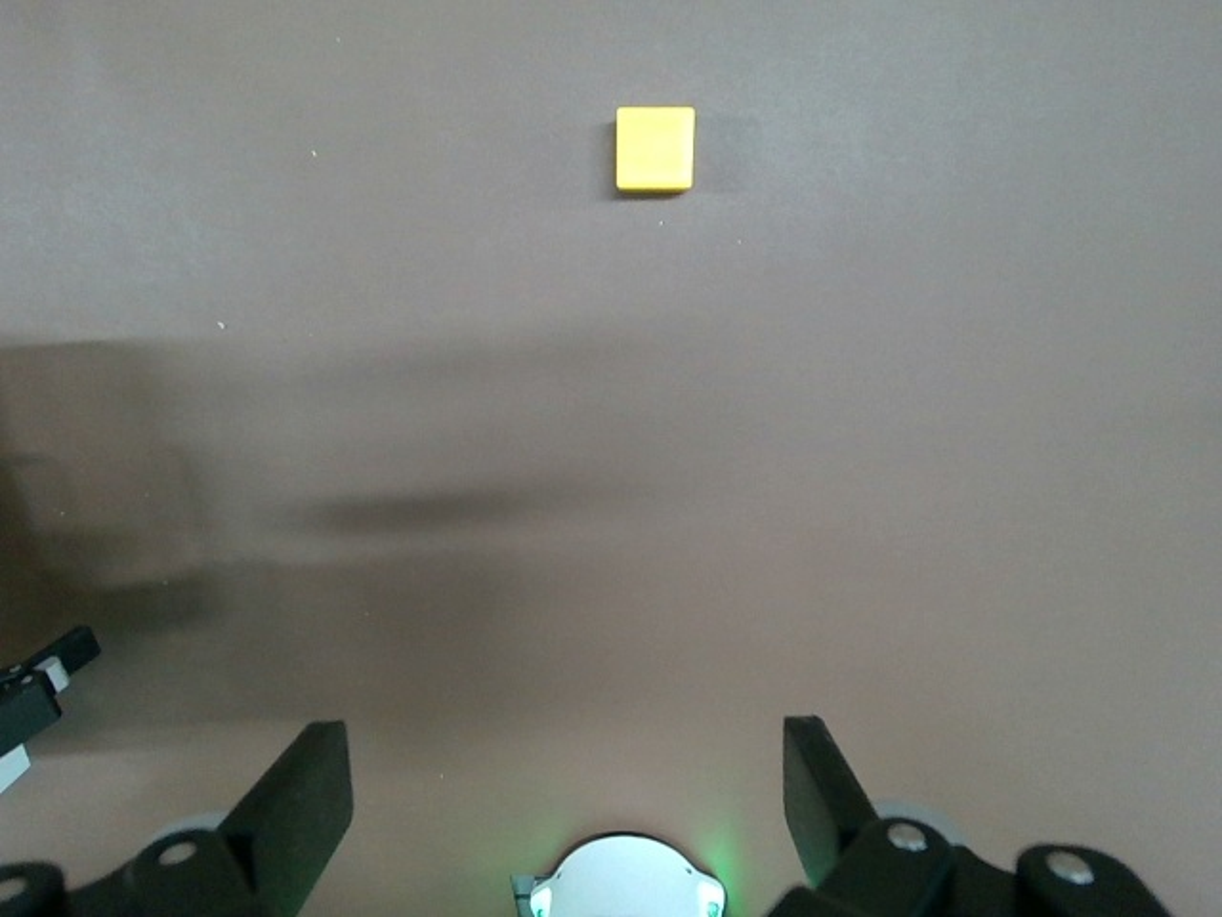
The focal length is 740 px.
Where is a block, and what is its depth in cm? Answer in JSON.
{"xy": [655, 134], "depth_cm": 48.2}
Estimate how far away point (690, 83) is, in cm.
50.6
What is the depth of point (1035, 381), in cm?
55.7
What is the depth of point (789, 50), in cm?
49.8
